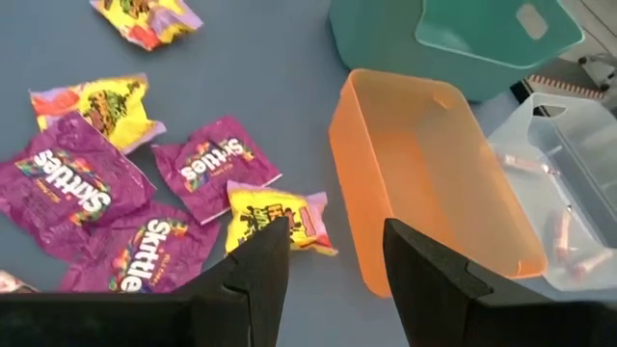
Q: Getting the yellow packet at (106,99) to the orange bin at (422,177) means moving it which way on screen, right or left?
A: Right
Q: Seen in this image, does the magenta packet at (219,157) lie left or right of the gripper?
A: Left
Q: The orange bin at (422,177) won't move. To reach it, does the yellow packet at (106,99) go up or down in the image?
A: Down
Q: If the gripper moves 80 mm straight forward, do its fingertips undershoot the position level with the magenta packet at (219,157)? Write 1 for yes and 0 for no.
A: 1
Q: For the magenta packet at (219,157) to reach the yellow packet at (106,99), which vertical direction in the image does it need to move?
A: Up
